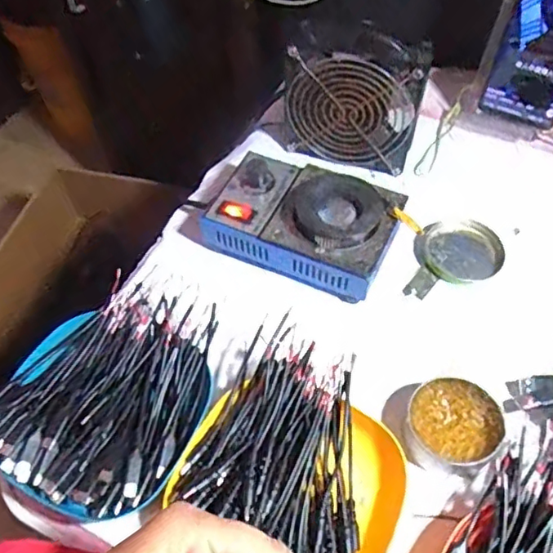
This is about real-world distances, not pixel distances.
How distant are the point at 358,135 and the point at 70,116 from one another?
2.909 feet

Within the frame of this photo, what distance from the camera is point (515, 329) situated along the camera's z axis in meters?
0.467

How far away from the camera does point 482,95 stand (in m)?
0.578

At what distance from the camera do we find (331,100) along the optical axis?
0.527 meters

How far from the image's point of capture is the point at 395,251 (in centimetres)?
50.9

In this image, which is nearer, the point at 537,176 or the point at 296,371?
the point at 296,371

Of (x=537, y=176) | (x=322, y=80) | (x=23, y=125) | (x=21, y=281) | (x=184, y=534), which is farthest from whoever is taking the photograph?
(x=23, y=125)

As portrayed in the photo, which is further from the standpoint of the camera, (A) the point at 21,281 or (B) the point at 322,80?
(A) the point at 21,281

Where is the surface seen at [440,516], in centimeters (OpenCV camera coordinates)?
(10.8, 15.8, 38.5)

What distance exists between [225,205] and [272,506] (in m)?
0.243

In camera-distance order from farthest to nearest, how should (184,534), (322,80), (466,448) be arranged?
(322,80) > (466,448) > (184,534)

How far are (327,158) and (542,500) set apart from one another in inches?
13.56

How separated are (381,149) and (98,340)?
1.021 ft

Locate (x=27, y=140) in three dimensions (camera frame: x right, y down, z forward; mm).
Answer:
(-564, -307, 1320)

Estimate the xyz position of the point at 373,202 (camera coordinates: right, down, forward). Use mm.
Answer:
(78, -59, 473)

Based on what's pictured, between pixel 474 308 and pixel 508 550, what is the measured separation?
0.196 metres

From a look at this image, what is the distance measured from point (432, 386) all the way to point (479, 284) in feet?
0.394

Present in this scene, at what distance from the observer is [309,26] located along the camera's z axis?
0.529 meters

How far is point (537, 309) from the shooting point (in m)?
0.477

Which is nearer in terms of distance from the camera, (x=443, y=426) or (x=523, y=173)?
(x=443, y=426)

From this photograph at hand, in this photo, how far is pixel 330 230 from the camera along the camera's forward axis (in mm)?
468

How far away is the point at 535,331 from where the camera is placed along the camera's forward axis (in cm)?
46.6

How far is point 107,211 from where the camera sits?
1.042 metres
